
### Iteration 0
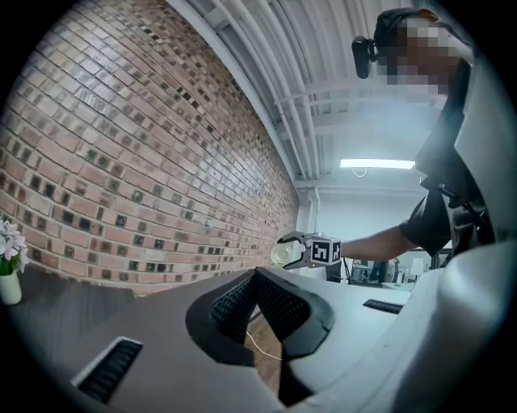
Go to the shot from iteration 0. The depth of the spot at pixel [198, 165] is 0.650 m.

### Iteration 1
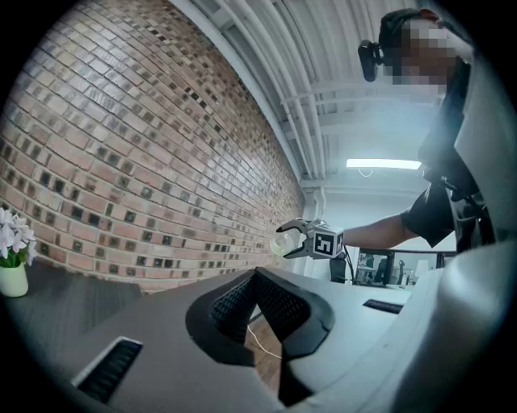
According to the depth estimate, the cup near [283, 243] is 0.405 m from the camera.
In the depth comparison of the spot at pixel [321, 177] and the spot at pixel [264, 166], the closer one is the spot at pixel [264, 166].

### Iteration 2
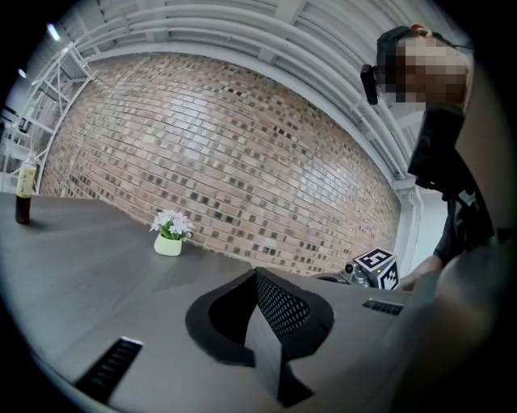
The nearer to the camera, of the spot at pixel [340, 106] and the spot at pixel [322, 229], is the spot at pixel [322, 229].
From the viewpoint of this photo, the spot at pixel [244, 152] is 0.807 m away.
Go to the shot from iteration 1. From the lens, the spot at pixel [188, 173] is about 0.583 m away.
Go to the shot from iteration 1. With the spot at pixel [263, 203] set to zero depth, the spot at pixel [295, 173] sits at 0.937 m.
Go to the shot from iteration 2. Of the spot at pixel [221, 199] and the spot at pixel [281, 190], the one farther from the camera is the spot at pixel [281, 190].
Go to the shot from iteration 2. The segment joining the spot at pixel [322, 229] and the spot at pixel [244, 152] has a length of 0.901 m.
